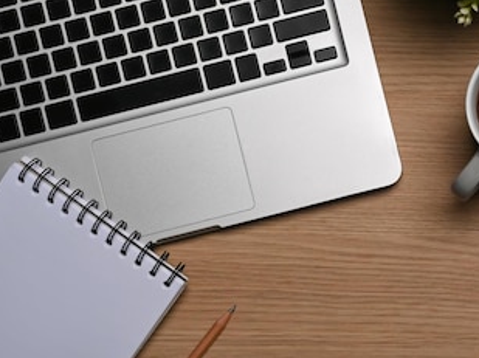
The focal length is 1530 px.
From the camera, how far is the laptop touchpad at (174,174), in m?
Around 1.086 m.

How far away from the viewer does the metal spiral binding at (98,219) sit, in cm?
About 107.9 cm.

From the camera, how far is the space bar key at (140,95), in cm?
Estimated at 108.5 cm.

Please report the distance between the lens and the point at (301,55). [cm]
About 107.8 cm.

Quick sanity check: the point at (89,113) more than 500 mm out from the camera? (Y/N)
Y

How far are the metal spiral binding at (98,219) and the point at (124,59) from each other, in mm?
Roughly 115 mm in a straight line.

